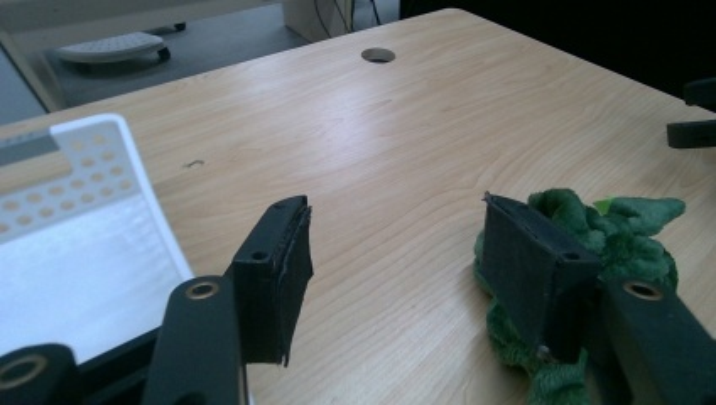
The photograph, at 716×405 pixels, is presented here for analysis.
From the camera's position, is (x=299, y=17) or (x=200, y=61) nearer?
(x=200, y=61)

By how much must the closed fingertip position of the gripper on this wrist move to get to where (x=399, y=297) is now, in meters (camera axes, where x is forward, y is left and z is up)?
(0.145, -0.020, -0.061)

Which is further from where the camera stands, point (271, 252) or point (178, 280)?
point (178, 280)

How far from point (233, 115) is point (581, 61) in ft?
1.65

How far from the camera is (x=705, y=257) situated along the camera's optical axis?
0.948ft

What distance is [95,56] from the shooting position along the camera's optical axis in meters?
1.69

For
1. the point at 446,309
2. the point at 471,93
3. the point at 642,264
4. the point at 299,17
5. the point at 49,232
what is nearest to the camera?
the point at 642,264

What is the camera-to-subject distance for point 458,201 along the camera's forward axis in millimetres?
325

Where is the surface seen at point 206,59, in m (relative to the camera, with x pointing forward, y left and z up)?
(1.848, 0.760, 0.722)

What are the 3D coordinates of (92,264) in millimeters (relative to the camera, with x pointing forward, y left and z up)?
(266, 194, -46)

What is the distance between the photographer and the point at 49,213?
0.926 ft

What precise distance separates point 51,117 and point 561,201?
50.0cm

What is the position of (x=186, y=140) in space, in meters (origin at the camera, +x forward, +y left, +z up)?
(0.374, 0.174, 0.063)

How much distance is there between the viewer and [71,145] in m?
0.27

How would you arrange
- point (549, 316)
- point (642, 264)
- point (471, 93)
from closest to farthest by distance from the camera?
point (549, 316) < point (642, 264) < point (471, 93)

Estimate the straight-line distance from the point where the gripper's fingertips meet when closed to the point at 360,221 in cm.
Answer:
19.3

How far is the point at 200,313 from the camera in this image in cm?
6.0

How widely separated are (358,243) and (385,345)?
83mm

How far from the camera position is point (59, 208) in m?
0.28

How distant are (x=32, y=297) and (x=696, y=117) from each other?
0.68 metres

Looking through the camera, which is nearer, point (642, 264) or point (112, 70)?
point (642, 264)

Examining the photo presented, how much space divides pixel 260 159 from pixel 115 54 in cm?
183.0

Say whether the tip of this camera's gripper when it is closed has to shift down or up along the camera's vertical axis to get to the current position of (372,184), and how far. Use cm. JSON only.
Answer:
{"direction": "up", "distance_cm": 2.2}

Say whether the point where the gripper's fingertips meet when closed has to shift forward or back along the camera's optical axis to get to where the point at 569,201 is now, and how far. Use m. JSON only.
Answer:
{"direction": "forward", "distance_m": 0.094}

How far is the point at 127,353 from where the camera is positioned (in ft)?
0.19

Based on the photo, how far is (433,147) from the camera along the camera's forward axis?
377 mm

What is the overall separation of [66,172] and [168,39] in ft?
6.92
